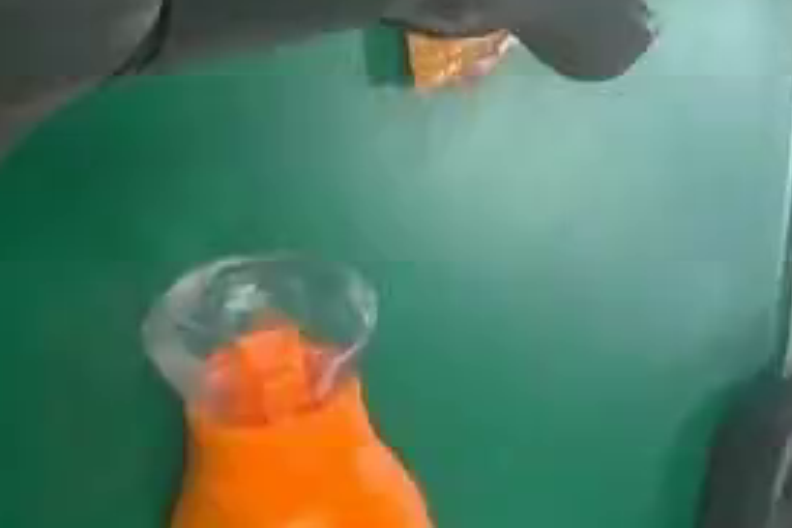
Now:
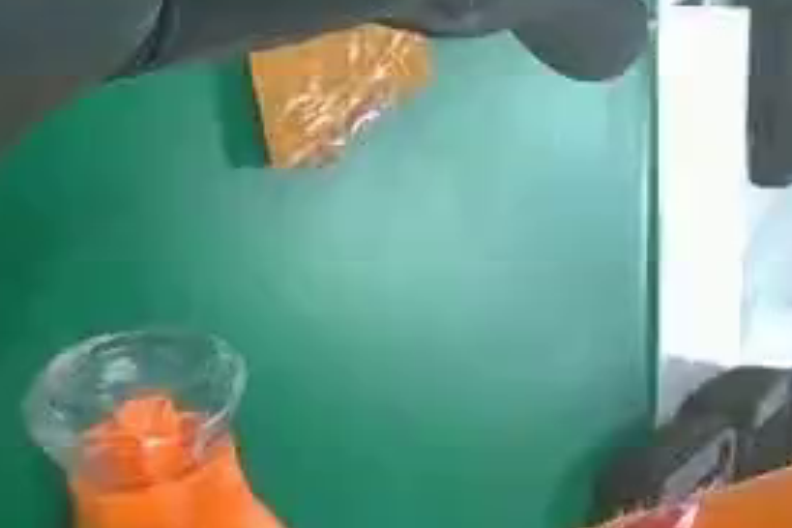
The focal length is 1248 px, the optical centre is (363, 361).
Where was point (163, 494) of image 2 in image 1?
[284, 431]
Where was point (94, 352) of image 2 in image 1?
[220, 277]
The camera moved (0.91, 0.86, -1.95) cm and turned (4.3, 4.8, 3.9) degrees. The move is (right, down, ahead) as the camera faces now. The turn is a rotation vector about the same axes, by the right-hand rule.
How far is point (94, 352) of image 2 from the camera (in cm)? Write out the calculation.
Match in image 1: (220, 277)
Lens distortion: small
With the camera's turn undone = (220, 277) rotated by (-4.3, -4.8, -3.9) degrees = (111, 384)
Disparity in y = 384 - 352 = 32 px
Pixels from centre = 384 - 361 = 23 px
Depth = (focal length · move down - pixels from centre · move ahead) / disparity = (1248 · 0.86 - 23 · (-1.95)) / 32 = (1073.28 - (-44.85)) / 32 = 1118.13 / 32 = 34.9 cm
